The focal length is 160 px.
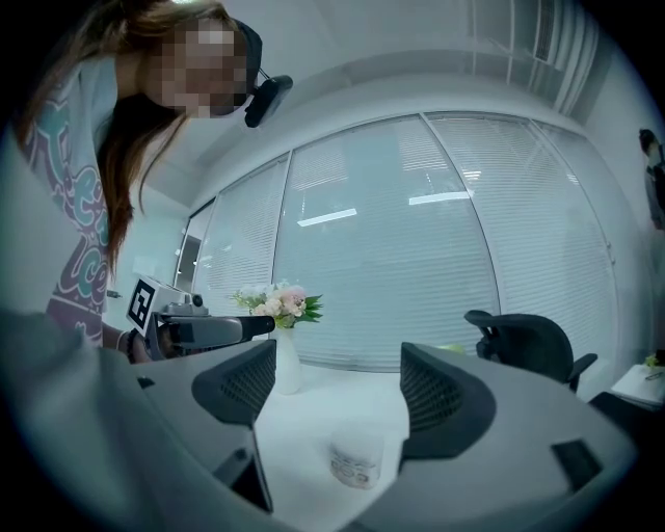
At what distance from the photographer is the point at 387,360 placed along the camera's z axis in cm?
54.9

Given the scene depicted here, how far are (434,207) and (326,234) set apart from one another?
53.9cm

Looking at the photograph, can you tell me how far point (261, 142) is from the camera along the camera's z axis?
1480 millimetres

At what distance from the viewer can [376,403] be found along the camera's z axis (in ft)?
1.04

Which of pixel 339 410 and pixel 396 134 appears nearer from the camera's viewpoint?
pixel 339 410

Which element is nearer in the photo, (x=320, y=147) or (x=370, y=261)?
(x=370, y=261)

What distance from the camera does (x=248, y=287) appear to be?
16.03 inches

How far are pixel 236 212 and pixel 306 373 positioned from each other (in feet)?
4.53

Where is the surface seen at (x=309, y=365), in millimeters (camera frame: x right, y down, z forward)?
(-122, 436, 632)

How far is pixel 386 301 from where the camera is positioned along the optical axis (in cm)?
61.1

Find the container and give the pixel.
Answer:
(357, 459)

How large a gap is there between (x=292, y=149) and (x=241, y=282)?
1176 mm

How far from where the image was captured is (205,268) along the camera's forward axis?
120.2 centimetres

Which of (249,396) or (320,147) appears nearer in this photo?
(249,396)

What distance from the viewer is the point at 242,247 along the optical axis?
1.04 m

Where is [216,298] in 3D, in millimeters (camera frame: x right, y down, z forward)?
(-920, 237, 1024)

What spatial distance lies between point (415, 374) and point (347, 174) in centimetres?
100.4

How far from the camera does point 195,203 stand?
1.84 meters
